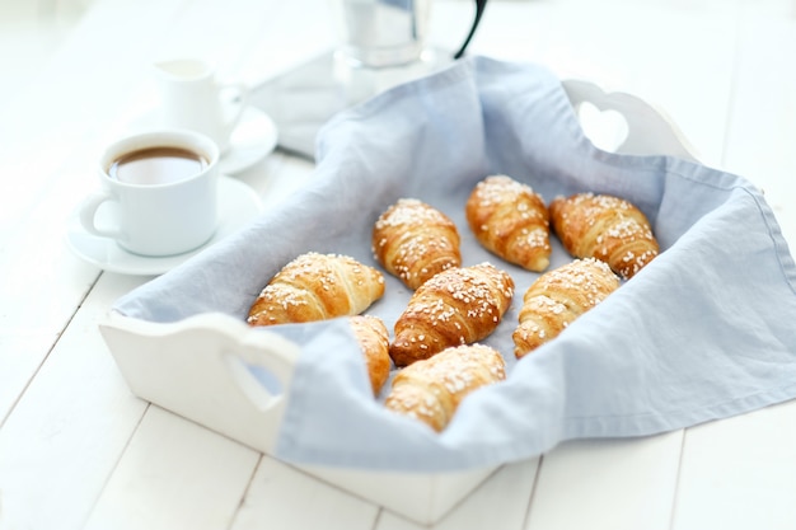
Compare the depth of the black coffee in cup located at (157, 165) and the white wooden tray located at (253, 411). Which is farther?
The black coffee in cup.

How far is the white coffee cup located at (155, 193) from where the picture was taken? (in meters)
1.092 m.

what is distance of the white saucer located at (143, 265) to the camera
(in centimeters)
111.5 cm.

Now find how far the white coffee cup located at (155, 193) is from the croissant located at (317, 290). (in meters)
0.140 m.

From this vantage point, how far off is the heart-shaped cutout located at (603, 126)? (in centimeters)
129.2 cm.

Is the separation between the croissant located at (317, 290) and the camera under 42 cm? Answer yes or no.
No.

